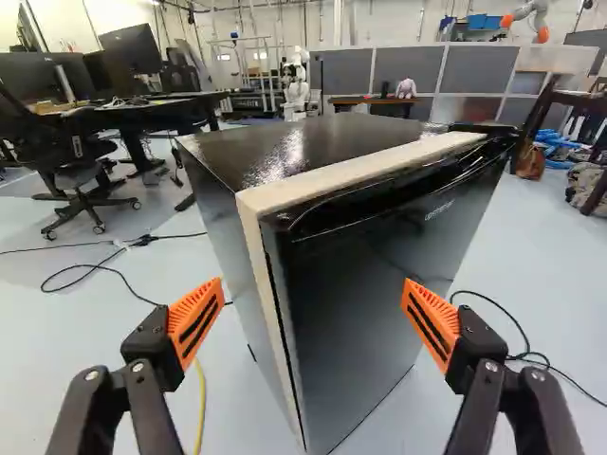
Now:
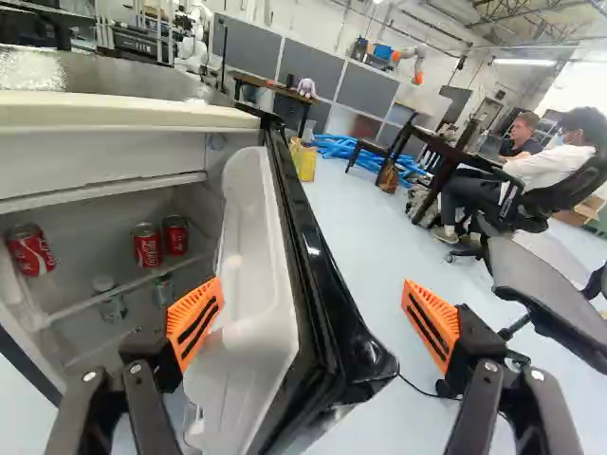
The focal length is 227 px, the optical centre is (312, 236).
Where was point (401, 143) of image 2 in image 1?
[540, 116]
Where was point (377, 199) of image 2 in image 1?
[519, 190]
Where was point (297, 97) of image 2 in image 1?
[396, 101]
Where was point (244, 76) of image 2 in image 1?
[342, 99]
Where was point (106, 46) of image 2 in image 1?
[227, 111]
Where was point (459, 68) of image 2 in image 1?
[587, 7]
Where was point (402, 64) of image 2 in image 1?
[516, 27]
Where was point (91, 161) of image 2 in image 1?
hidden
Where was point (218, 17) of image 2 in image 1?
[314, 55]
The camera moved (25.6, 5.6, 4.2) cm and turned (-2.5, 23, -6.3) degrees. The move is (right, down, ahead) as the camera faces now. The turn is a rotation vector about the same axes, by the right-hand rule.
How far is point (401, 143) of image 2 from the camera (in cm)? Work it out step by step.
Same point in image 1: (540, 116)
Lens distortion: too large to triangulate
Depth ≈ 282.4 cm
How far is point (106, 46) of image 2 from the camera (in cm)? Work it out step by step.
Same point in image 1: (227, 111)
Lens distortion: too large to triangulate
Depth ≈ 379.6 cm
